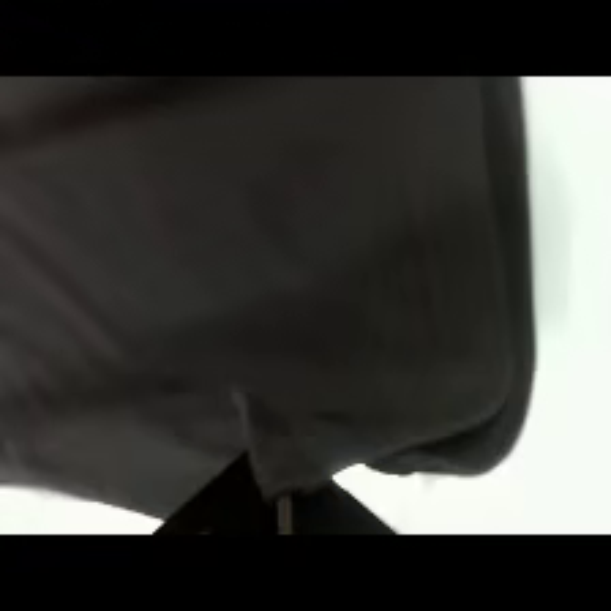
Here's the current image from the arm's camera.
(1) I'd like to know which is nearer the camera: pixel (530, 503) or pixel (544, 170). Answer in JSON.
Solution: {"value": "pixel (544, 170)"}
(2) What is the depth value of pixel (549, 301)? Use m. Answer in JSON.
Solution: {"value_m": 0.159}
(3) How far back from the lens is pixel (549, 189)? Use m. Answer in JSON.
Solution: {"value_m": 0.148}
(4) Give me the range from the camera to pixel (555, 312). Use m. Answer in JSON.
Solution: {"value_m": 0.159}
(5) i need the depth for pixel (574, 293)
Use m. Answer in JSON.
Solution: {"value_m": 0.155}
